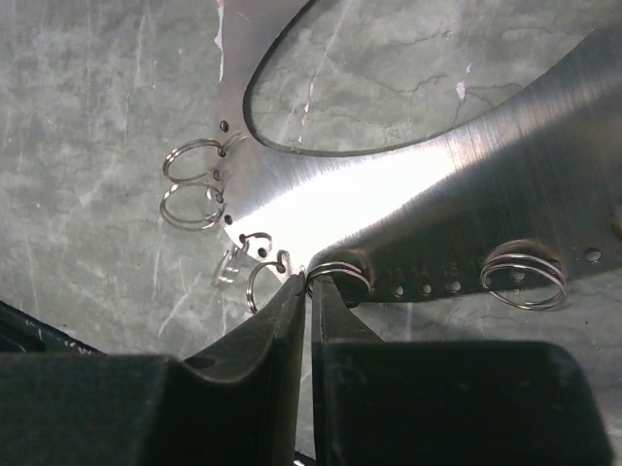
In the actual world, the point at column 193, row 65 is how far from the point at column 579, row 175, in cm? Round it. Digits only. Answer: 13
Can you tell if the point at column 193, row 65 is closer to the camera than the point at column 93, row 68? Answer yes or no. Answer: yes
Is the point at column 104, row 169 more in the foreground than the point at column 620, row 140? Answer yes or no. Answer: no
